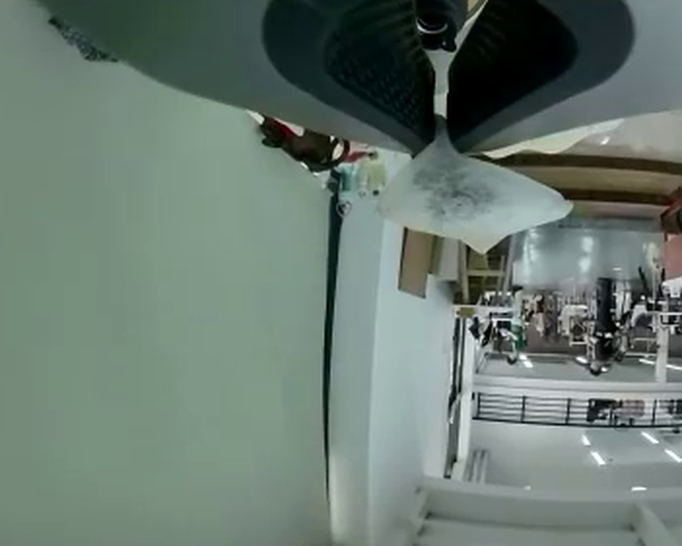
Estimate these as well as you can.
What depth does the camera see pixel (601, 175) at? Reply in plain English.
The photo places pixel (601, 175) at a depth of 144 cm.
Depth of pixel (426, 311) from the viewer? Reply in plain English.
Pixel (426, 311) has a depth from the camera of 232 cm.
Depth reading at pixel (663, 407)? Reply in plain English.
From the lens, pixel (663, 407) is about 290 cm away.
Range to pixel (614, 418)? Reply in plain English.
Pixel (614, 418) appears at a camera distance of 318 cm.
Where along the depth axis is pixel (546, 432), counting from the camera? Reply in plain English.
Pixel (546, 432) sits 352 cm from the camera.
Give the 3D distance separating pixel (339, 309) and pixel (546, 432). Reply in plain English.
Measured in 3D, the distance from pixel (339, 309) to pixel (546, 432) is 440 cm.
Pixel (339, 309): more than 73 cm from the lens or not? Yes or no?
Yes.
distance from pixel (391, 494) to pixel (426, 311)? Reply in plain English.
Straight-line distance, pixel (391, 494) to pixel (426, 311): 138 cm.
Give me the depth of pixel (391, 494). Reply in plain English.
In this image, the depth of pixel (391, 494) is roughly 159 cm.
